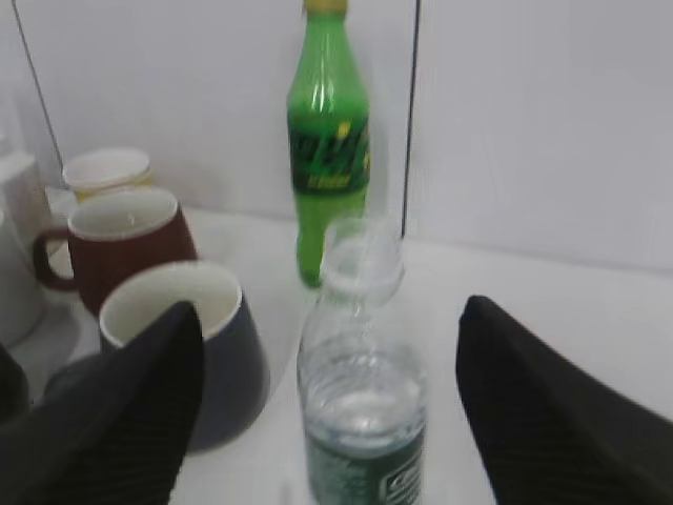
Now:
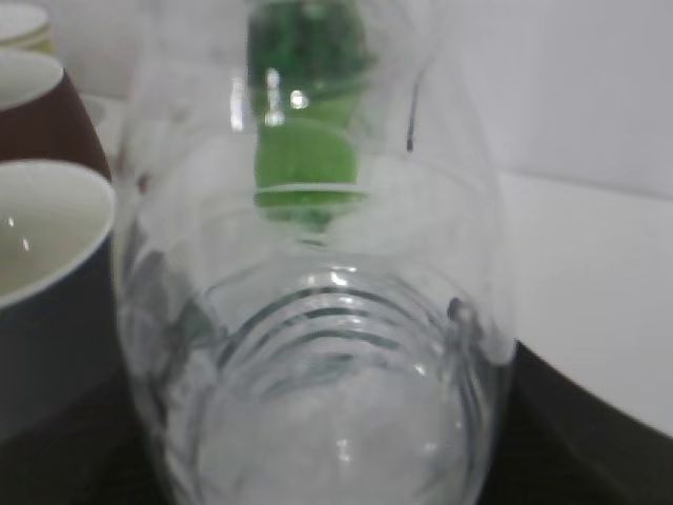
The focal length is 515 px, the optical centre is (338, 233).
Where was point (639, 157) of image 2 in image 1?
[568, 237]
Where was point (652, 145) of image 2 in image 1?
[575, 229]
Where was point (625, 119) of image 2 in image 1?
[555, 212]
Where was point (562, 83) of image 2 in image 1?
[509, 189]
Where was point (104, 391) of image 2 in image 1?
on the gripper
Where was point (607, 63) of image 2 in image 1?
[537, 176]
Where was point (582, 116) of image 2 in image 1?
[525, 210]
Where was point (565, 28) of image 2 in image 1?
[506, 154]
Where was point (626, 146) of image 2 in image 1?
[558, 230]
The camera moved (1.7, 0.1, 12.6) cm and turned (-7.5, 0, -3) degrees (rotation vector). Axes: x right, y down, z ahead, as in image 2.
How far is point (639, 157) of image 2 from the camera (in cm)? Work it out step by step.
Same point in image 1: (568, 237)
Lens distortion: small
Corrected for the turn = (568, 237) rotated by (7.5, 0, 3) degrees = (571, 181)
Parallax in x = 571 − 639 = -68 px
Pixels from centre = 571 − 338 = 233 px
Depth = (focal length × move right − pixels from centre × move ahead) ÷ parallax = (515 × 1.7 − 233 × 12.6) ÷ (-68) = (875.5 − 2935.8) ÷ (-68) = -2060.3 ÷ (-68) = 30.3 cm
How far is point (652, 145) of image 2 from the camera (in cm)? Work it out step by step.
Same point in image 1: (575, 229)
Lens distortion: small
Corrected for the turn = (575, 229) rotated by (7.5, 0, 3) degrees = (579, 174)
Parallax in x = 579 − 652 = -73 px
Pixels from centre = 579 − 338 = 241 px
Depth = (focal length × move right − pixels from centre × move ahead) ÷ parallax = (515 × 1.7 − 241 × 12.6) ÷ (-73) = (875.5 − 3036.6) ÷ (-73) = -2161.1 ÷ (-73) = 29.6 cm
